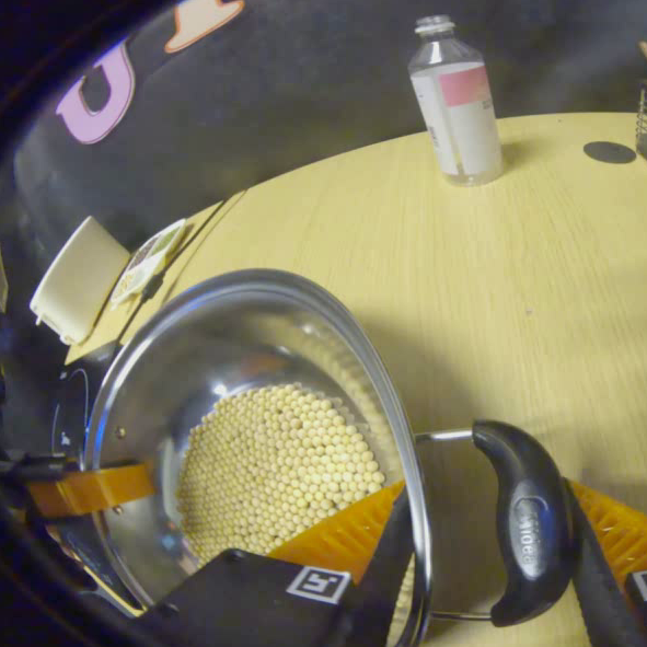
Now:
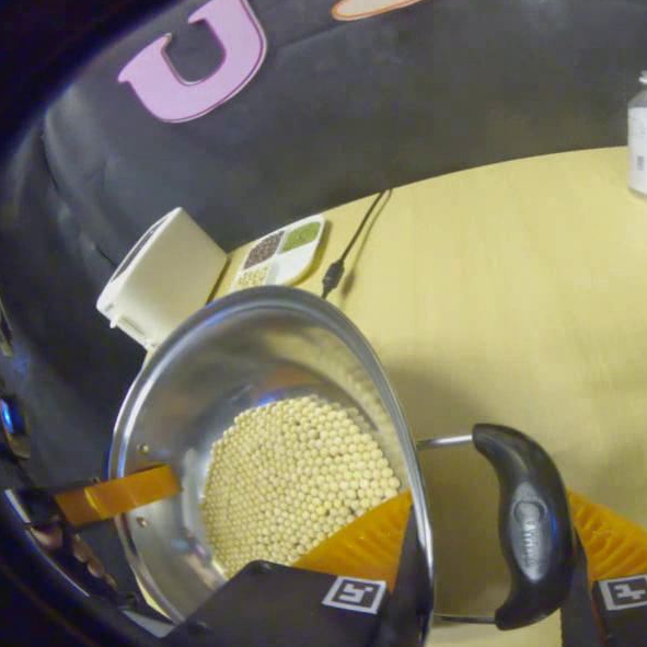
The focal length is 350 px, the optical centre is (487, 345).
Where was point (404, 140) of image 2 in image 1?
[246, 141]
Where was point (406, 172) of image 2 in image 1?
[255, 172]
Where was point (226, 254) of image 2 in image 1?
[129, 254]
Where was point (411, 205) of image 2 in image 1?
[253, 206]
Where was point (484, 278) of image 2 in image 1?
hidden
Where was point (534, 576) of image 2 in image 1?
on the gripper
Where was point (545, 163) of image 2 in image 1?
[382, 149]
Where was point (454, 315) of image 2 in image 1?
hidden
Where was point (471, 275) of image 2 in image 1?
hidden
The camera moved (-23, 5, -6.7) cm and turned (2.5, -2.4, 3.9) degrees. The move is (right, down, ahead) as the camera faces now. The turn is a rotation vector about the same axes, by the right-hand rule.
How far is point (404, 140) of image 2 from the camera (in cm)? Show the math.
In image 1: (246, 141)
Lens distortion: too large to triangulate
Depth by eye ≈ 42.5 cm
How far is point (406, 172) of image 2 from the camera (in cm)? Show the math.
In image 1: (255, 172)
Lens distortion: too large to triangulate
Depth by eye ≈ 48.1 cm
